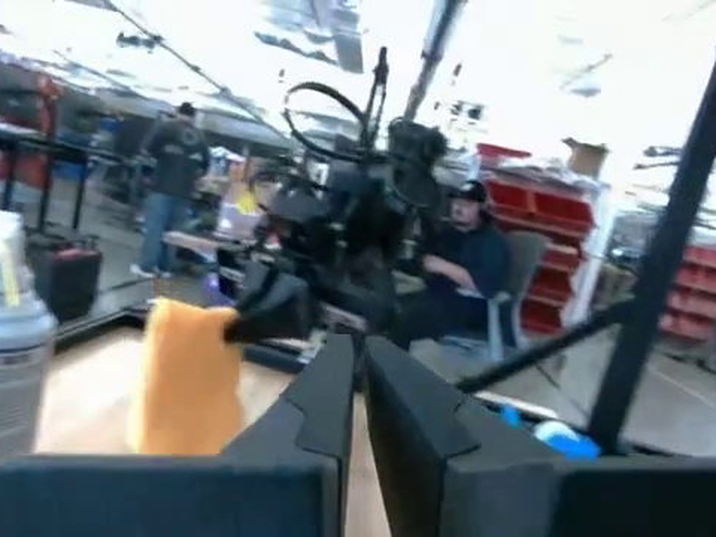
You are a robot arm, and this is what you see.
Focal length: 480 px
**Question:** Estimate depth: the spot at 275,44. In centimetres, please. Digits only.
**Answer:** 456.3

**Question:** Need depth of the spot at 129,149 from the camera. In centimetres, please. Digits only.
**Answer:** 456.6

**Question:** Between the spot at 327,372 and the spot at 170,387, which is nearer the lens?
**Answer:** spot at 327,372

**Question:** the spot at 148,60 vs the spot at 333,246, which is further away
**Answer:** spot at 148,60

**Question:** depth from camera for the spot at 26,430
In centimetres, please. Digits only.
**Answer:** 25.4

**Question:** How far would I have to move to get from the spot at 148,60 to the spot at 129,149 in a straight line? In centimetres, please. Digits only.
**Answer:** 86.2

